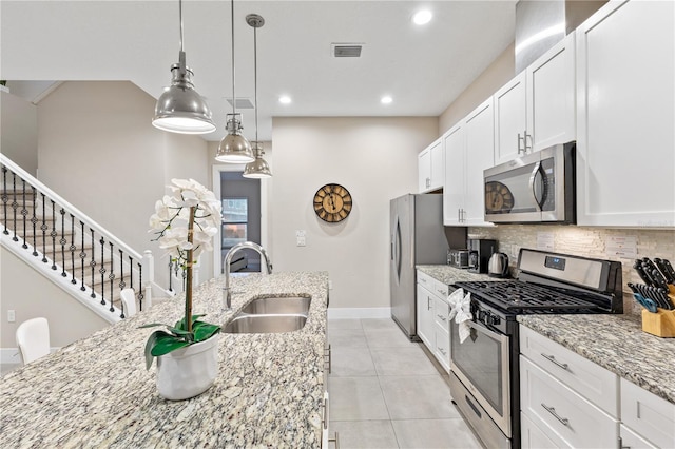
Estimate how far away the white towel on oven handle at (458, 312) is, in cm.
211.5
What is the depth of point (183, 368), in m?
0.85
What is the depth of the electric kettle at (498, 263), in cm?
276.2
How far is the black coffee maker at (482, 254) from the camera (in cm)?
306.8
